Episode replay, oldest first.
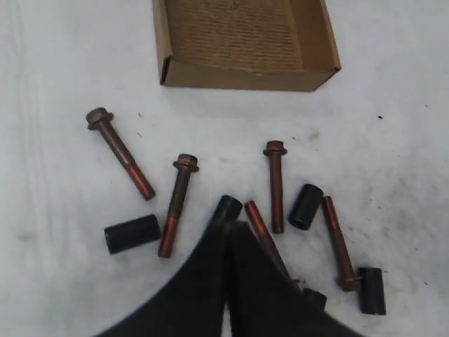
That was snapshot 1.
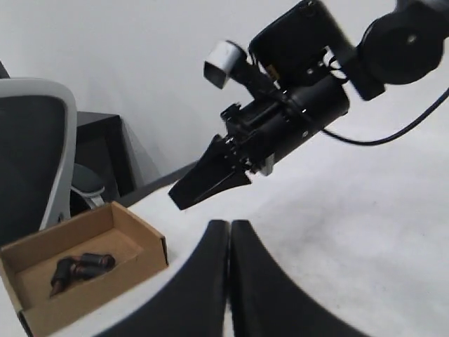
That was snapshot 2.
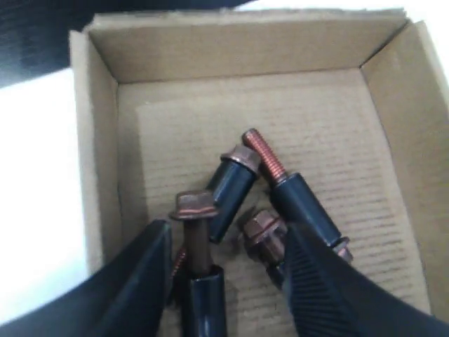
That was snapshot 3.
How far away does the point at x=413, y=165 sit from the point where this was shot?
7.1 inches.
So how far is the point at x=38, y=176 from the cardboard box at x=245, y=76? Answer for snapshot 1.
6.6 inches.
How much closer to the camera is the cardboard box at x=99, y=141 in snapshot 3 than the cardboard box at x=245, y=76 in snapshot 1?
5.7 inches.
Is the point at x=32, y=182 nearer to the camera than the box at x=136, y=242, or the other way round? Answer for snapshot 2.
The box at x=136, y=242.
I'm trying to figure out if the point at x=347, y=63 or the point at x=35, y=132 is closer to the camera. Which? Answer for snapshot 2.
The point at x=347, y=63.
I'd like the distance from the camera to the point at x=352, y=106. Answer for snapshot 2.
29.9 inches.
